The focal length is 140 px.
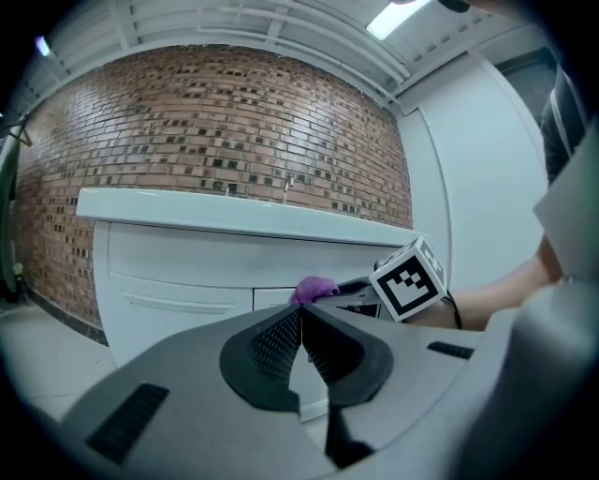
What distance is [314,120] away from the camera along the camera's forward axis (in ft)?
2.71

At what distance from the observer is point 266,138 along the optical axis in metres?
0.70

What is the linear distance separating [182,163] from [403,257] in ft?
2.94

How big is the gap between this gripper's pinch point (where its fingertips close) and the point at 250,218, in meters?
0.14

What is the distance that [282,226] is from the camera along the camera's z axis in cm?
21.2

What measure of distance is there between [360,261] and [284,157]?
0.70 meters

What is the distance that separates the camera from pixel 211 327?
0.07 m

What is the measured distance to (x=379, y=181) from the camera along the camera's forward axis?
1051 mm

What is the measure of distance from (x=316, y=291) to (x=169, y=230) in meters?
0.27

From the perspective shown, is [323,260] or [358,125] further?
[358,125]

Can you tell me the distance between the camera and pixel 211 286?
209 millimetres

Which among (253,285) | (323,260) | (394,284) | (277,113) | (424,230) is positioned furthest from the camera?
(424,230)

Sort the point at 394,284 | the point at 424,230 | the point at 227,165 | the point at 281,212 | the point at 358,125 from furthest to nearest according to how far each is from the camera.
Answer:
the point at 424,230 > the point at 358,125 > the point at 227,165 > the point at 281,212 > the point at 394,284

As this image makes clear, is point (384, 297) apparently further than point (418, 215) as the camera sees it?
No

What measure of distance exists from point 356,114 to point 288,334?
5.208ft

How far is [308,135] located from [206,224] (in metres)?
0.92

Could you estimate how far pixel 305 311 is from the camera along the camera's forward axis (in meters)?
0.10

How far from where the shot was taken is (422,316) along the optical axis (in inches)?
5.25

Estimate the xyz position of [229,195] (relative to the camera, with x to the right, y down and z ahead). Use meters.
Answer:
(-0.343, -0.203, 0.631)

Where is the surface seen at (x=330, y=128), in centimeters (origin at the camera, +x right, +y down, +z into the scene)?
(22.3, -79.4, 87.8)

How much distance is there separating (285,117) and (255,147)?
1.070 ft

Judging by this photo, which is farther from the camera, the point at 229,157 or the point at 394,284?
the point at 229,157

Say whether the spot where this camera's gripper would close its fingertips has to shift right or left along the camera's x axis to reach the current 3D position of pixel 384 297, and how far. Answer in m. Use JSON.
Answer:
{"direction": "right", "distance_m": 0.086}

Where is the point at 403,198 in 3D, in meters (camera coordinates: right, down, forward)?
(1.032, -0.388, 1.204)

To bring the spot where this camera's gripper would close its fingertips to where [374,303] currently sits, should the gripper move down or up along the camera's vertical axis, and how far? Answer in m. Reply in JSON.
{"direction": "down", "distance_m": 0.029}

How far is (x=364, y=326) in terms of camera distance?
0.07 meters

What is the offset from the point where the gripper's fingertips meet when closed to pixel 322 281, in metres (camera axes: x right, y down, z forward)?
(0.031, 0.026, 0.135)
